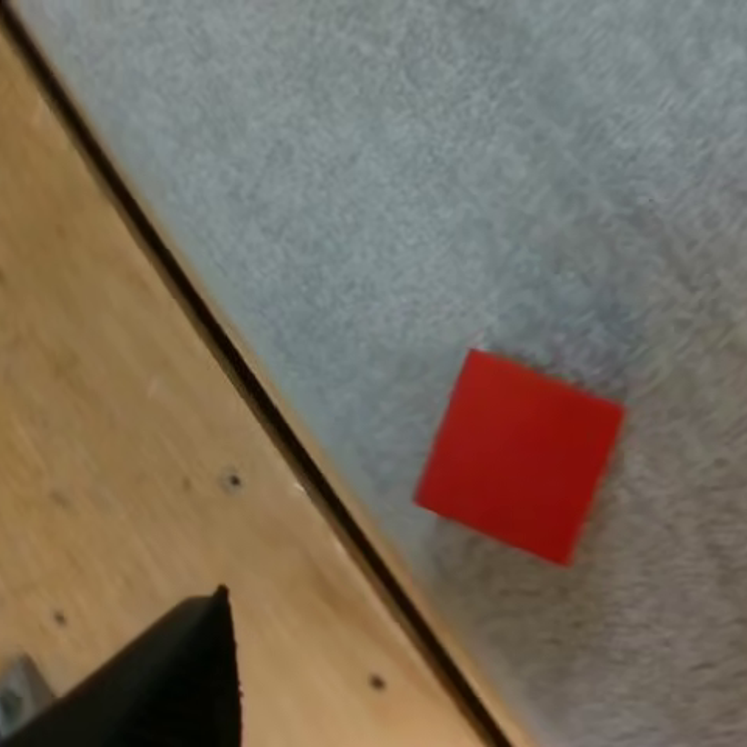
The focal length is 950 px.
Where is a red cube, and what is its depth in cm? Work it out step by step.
Location: (520, 455)
Endpoints: (487, 535), (551, 376)
Span in pixels = √((551 - 487)² + (535 - 376)²) = 171 px
True span ≈ 4.0 cm
Distance from the camera = focal length × true span / span in pixels = 950 × 4.0 / 171 = 22.2 cm
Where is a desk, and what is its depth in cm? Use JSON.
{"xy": [78, 391], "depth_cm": 28.3}
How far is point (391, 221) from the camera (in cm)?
26.5
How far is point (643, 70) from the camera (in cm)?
25.3
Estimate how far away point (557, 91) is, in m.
0.26
